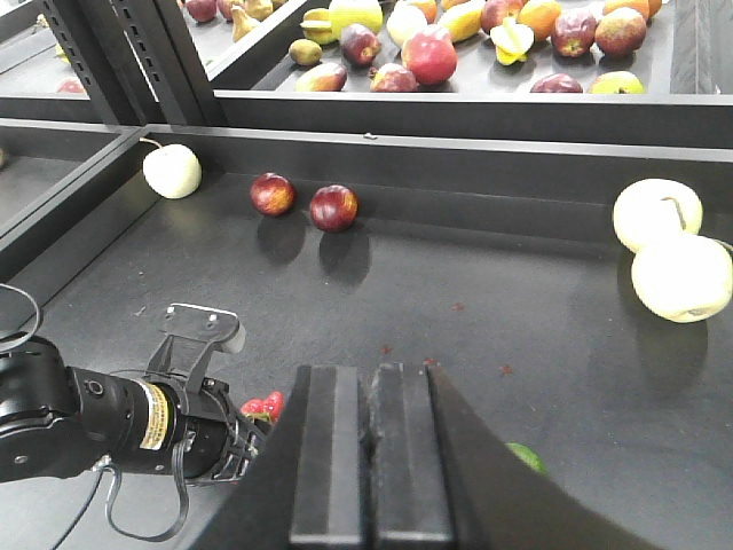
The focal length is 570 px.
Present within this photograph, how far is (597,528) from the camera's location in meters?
0.068

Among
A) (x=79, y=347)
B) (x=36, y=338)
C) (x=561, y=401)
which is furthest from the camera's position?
(x=79, y=347)

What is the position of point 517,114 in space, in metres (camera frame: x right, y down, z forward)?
(0.210, -0.196, 0.789)

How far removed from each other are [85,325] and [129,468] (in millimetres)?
370

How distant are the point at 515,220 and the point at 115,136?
0.697m

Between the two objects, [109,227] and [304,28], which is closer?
[109,227]

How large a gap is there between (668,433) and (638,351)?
0.286 ft

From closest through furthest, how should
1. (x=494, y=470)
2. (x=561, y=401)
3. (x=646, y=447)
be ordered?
(x=494, y=470), (x=646, y=447), (x=561, y=401)

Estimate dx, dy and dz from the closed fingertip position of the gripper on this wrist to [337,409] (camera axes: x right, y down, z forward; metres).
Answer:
(-0.005, -0.004, -0.025)

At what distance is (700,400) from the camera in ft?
1.597

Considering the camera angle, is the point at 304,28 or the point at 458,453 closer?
the point at 458,453

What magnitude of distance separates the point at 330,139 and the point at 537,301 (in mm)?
384

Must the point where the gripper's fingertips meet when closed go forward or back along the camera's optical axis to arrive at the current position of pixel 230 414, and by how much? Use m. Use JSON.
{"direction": "forward", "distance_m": 0.340}

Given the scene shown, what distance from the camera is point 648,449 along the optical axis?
18.22 inches

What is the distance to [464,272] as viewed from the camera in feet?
2.170

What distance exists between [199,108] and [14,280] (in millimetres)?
400

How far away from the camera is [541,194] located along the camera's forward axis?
72.8 cm

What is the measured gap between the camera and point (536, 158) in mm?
698

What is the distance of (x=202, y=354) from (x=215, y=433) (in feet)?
0.206

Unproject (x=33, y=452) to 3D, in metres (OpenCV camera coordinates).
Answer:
(-0.195, 0.116, 0.333)

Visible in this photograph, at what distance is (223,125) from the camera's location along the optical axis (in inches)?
40.01

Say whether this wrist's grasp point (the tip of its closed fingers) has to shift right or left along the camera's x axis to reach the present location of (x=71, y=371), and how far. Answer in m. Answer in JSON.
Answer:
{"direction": "left", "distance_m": 0.192}

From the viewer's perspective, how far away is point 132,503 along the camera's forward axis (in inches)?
20.27

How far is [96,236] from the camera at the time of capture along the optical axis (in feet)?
2.733

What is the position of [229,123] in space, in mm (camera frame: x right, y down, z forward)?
(-246, -237, 1020)

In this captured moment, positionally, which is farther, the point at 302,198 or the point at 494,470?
the point at 302,198

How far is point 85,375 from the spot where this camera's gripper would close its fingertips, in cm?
32.1
